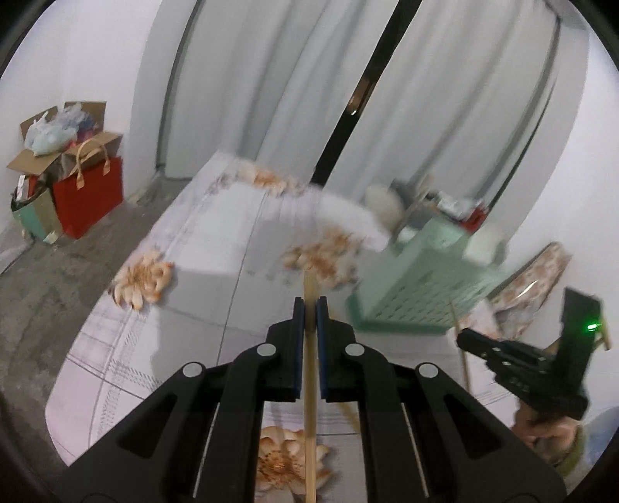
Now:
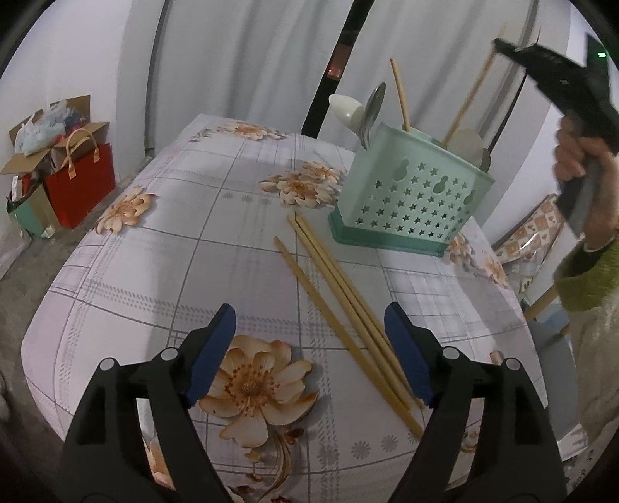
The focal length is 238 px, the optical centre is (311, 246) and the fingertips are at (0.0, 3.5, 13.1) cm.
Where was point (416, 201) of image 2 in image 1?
[433, 298]
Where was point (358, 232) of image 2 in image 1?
[375, 324]
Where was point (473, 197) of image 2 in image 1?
[484, 289]
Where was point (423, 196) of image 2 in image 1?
[440, 294]
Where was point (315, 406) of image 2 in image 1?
[330, 479]
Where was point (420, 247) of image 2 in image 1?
[427, 331]
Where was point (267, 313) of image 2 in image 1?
[292, 405]
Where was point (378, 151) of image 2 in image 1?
[408, 264]
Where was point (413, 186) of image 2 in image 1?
[433, 288]
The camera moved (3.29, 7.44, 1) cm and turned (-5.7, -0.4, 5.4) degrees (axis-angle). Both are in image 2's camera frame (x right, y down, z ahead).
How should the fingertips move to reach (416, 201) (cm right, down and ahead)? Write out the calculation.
Same point in image 1: (433, 298)
Lens distortion: too large to triangulate
Depth by eye ≈ 24.8 cm
Right of the camera ≈ 12.0 cm
Down from the camera ≈ -5.0 cm
From the fingertips = (right, down, depth) - fingertips = (12.0, -5.0, 24.8) - (0.0, 3.5, 13.1) = (12.0, -8.5, 11.7) cm
Between the fingers? no
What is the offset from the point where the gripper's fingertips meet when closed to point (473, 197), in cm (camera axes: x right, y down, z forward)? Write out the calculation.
Same point in image 1: (484, 289)
Lens distortion: too large to triangulate
Depth by eye ≈ 25.0 cm
Right of the camera ≈ 21.0 cm
Down from the camera ≈ -6.3 cm
From the fingertips = (right, down, depth) - fingertips = (21.0, -6.3, 25.0) - (0.0, 3.5, 13.1) = (21.0, -9.8, 11.9) cm
Between the fingers? no
